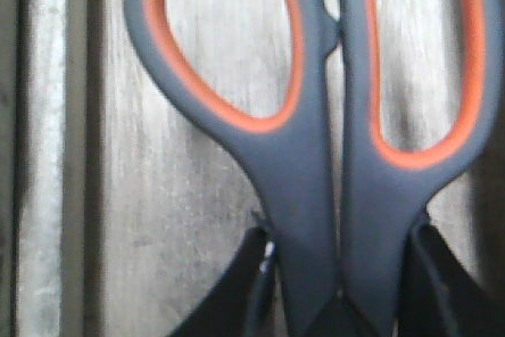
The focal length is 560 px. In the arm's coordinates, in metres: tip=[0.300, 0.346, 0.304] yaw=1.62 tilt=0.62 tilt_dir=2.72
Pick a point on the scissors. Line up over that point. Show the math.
Scissors: at (339, 285)
Going straight down, the gripper lands at: (338, 268)
Gap right in the image ~ -0.005 m
Gap up in the image ~ -0.002 m
Image right, in the arm's axes = (cos(yaw), sin(yaw)) = (cos(1.62), sin(1.62)) = (-0.049, 0.999)
Image up, in the arm's axes = (-sin(yaw), cos(yaw)) = (-0.999, -0.049)
Move = gap right * image right + gap up * image up = -0.005 * (-0.049, 0.999) + (-0.002) * (-0.999, -0.049) = (0.002, -0.005) m
New position = tip + move = (0.300, 0.346) + (0.002, -0.005) = (0.302, 0.341) m
Length of the move = sqrt(0.002**2 + (-0.005)**2) = 0.005 m
Lined up before moving (within 0.02 m)? 0.005 < 0.02, so yes
